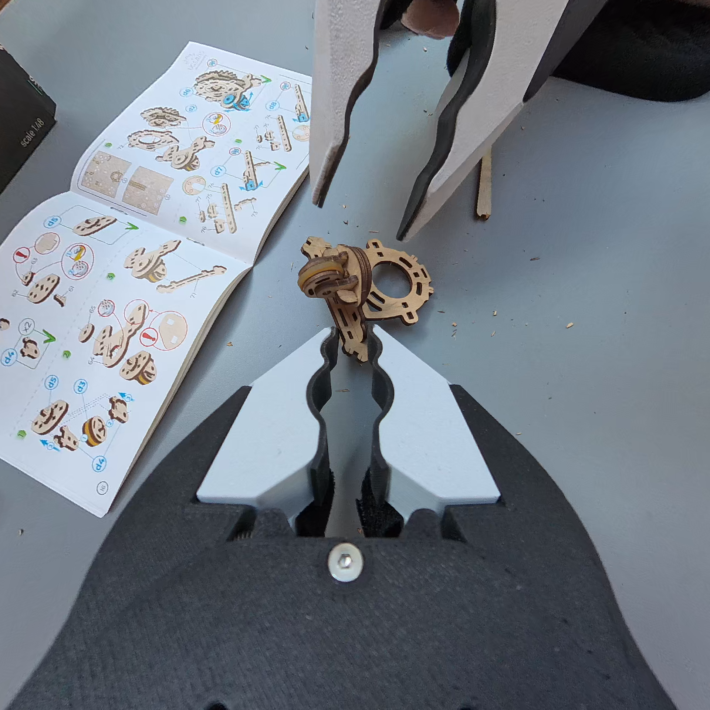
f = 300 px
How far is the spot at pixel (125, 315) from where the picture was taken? 7 inches
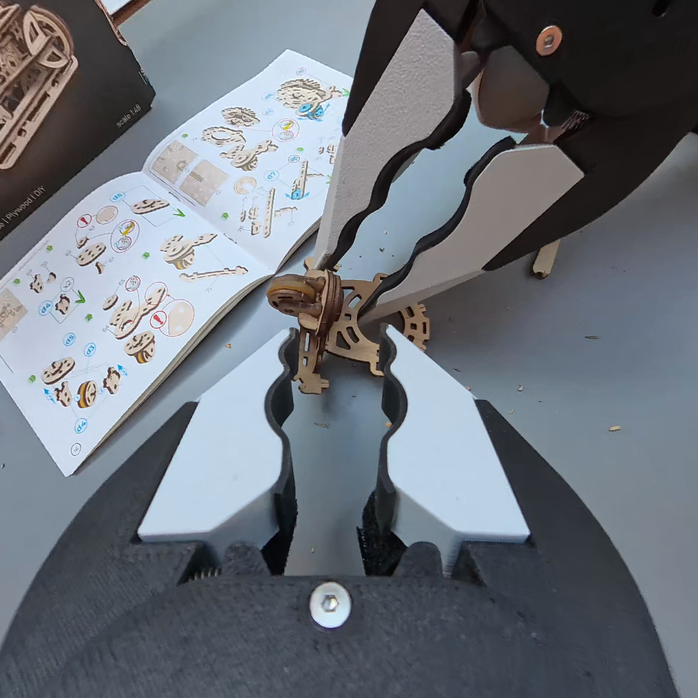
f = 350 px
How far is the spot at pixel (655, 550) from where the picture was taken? 5 inches
